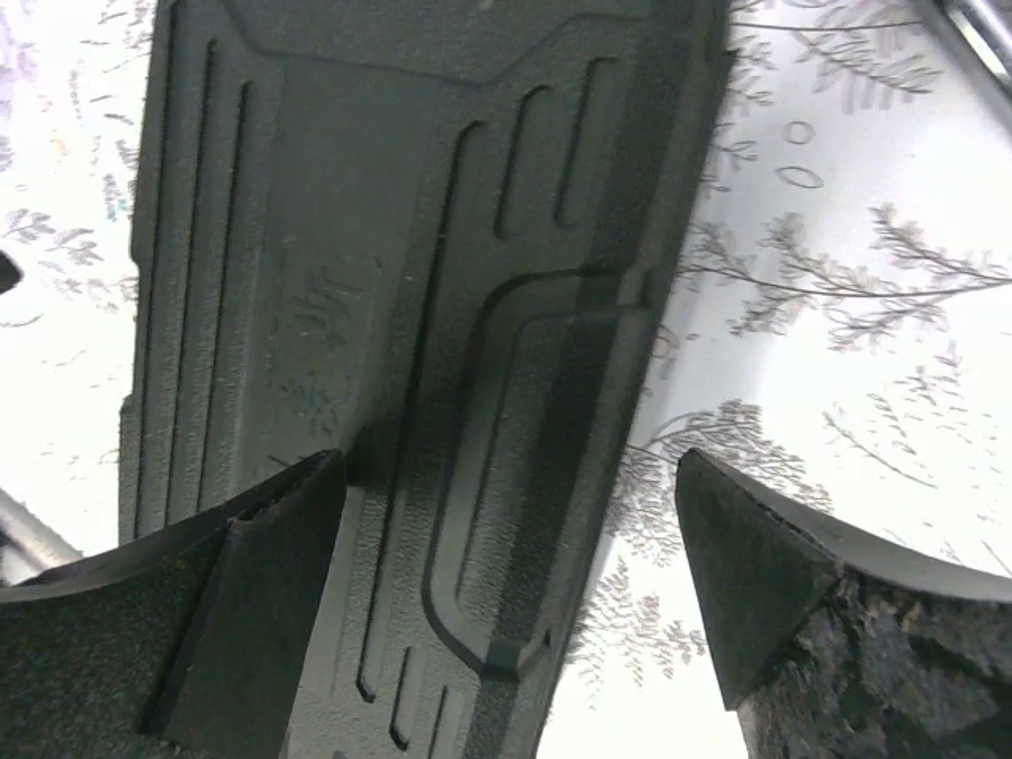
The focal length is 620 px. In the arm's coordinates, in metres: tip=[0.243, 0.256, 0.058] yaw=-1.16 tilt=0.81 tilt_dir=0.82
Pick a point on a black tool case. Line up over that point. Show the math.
Black tool case: at (413, 209)
Spot straight below the gripper: (508, 463)
Offset right in the picture ≈ -0.015 m
Offset up in the picture ≈ 0.059 m
Picture right, in the arm's axes = (cos(yaw), sin(yaw)) = (cos(-1.16), sin(-1.16)) = (0.399, -0.917)
Picture up, in the arm's axes = (-sin(yaw), cos(yaw)) = (0.917, 0.399)
Move = offset right · picture right + offset up · picture up = -0.015 · (0.399, -0.917) + 0.059 · (0.917, 0.399) = (0.048, 0.037) m
Goal = tip + move = (0.243, 0.256) + (0.048, 0.037) = (0.291, 0.293) m
Distance to move = √(0.048² + 0.037²) = 0.061 m
Lined up before moving (within 0.02 m)? 0.061 ≥ 0.02, so no
